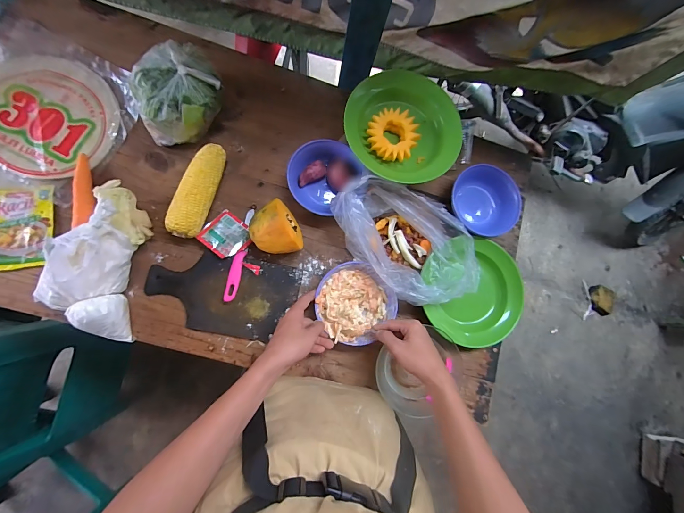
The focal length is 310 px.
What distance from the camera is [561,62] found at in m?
0.876

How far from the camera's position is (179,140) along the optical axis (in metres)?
0.573

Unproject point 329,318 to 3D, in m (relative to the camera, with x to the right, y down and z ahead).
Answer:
(-0.022, 0.110, 0.550)

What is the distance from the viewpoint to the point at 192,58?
0.535m

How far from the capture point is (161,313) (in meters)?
0.549

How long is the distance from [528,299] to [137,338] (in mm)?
1863

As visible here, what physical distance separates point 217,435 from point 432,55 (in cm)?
105.8

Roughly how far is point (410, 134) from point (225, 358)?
53.0 centimetres

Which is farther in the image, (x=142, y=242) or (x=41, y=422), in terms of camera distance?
(x=41, y=422)

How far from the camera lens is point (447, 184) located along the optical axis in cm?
68.6

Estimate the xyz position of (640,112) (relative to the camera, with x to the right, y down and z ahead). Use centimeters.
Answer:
(140.9, -68.1, 146.3)

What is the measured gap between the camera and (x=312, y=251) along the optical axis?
0.616m

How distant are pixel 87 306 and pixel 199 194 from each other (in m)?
0.239

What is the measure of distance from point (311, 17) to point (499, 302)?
910mm

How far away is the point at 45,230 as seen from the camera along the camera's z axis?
0.545 meters

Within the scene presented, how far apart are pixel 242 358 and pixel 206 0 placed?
973 millimetres

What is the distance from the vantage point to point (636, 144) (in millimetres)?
1521

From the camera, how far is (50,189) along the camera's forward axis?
1.825 feet

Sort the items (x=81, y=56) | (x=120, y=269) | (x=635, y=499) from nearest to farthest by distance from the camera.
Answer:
1. (x=120, y=269)
2. (x=81, y=56)
3. (x=635, y=499)

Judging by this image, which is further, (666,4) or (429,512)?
(666,4)

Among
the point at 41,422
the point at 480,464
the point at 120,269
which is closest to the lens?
the point at 480,464

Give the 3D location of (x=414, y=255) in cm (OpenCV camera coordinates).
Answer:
(14.5, -0.2, 61.8)
